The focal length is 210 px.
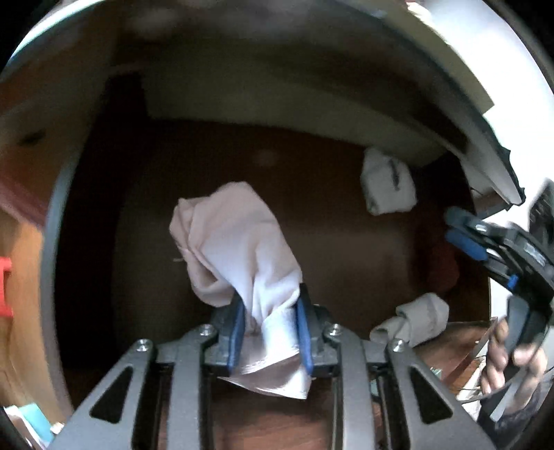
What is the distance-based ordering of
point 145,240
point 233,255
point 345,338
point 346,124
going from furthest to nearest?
point 346,124
point 145,240
point 233,255
point 345,338

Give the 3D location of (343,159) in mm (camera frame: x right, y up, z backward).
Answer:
(87, 94, -234)

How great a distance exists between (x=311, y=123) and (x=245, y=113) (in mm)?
74

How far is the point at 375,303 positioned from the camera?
19.5 centimetres

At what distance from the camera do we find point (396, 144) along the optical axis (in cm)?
23.2

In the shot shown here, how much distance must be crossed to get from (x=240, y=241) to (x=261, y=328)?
0.045 m

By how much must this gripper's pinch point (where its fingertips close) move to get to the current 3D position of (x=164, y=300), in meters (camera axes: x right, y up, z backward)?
(-0.083, -0.015, -0.014)

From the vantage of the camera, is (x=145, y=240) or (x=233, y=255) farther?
(x=145, y=240)

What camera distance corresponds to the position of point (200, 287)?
10.8 cm

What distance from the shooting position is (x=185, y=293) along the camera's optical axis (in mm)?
151

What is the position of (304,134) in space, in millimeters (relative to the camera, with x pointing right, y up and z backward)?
(39, 121, -227)

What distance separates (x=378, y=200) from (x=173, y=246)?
0.216m

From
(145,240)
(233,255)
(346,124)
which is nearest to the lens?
(233,255)

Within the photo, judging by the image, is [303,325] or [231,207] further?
[231,207]

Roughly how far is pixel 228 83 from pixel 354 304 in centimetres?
23.9

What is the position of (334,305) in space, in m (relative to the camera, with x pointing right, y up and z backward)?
(0.059, -0.064, -0.184)

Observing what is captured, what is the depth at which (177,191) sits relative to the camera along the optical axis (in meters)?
0.170

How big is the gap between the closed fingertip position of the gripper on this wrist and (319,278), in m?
0.071

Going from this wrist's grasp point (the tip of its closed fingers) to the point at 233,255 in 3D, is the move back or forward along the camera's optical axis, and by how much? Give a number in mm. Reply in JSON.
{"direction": "back", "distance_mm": 26}

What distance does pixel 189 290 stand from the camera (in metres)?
0.153

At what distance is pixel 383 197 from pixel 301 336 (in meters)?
0.199

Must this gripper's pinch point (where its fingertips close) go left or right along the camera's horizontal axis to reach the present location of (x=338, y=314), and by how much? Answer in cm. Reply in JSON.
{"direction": "right", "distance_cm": 6.3}

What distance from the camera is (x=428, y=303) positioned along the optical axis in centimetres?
16.9

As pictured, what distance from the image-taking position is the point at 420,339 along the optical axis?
166 mm

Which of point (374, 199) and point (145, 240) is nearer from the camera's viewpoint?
point (145, 240)

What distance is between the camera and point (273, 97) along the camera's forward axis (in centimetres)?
17.2

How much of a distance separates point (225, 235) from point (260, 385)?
0.274ft
